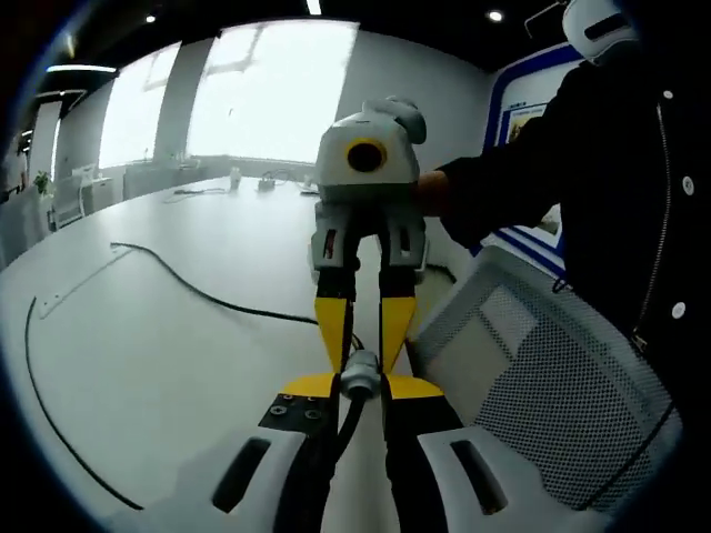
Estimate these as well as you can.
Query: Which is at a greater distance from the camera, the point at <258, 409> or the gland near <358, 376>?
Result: the point at <258, 409>
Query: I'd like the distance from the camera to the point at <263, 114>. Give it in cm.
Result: ~187.3 centimetres
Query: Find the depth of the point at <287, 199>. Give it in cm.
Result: ~106.8 centimetres
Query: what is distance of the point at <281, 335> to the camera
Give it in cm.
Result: ~26.6 centimetres
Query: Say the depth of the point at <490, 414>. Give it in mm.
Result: ~159 millimetres
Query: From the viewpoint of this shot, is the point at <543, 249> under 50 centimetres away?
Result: no
